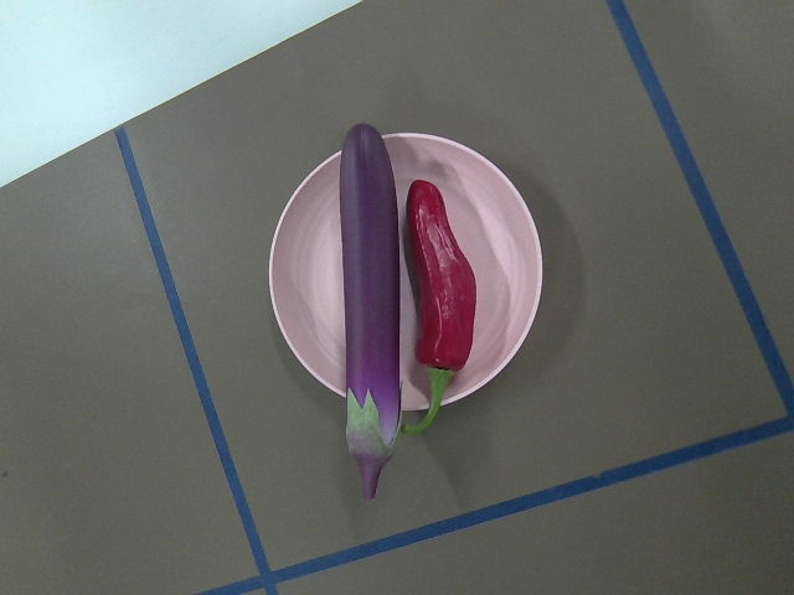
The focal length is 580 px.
Does the eggplant located at (367,197) measure less than 5 cm from side to side? Reply YES or NO.
Answer:
YES
How long would the eggplant located at (367,197) be if I held it up to a ruler?
Answer:
It measures roughly 25.9 cm.
distance camera the eggplant located at (367,197)
Answer:
It's 40.4 cm away.
